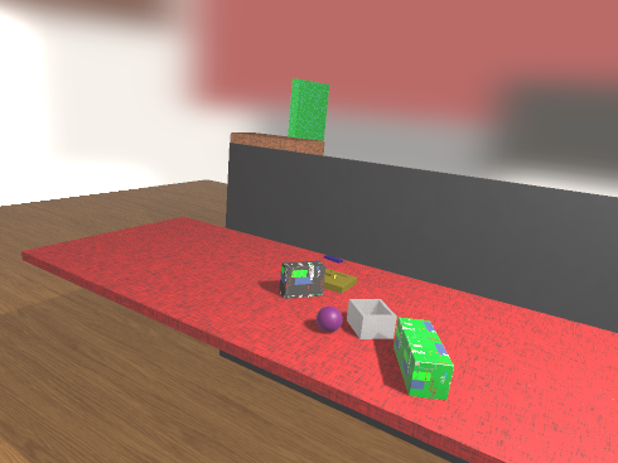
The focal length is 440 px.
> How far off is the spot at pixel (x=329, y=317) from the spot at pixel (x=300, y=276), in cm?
19.6 centimetres
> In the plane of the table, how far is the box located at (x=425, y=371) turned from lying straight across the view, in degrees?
89°
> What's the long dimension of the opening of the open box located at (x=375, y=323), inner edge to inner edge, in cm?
7.3 centimetres
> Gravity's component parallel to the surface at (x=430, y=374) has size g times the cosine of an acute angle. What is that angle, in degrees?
0°
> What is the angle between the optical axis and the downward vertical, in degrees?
75°
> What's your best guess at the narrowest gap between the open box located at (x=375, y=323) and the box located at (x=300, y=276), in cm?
13.7 centimetres
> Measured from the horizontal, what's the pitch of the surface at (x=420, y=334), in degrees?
0°
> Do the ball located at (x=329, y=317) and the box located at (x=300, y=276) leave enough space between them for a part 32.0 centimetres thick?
no
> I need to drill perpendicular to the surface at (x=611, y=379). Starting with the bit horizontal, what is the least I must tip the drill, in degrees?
90°
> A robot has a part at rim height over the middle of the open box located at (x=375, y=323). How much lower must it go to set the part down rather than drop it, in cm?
4.6 centimetres
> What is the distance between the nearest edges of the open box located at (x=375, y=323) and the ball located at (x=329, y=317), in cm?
3.2 centimetres
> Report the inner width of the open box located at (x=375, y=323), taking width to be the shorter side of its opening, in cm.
6.1 centimetres
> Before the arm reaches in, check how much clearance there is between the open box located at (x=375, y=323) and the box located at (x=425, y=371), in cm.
3.5 centimetres
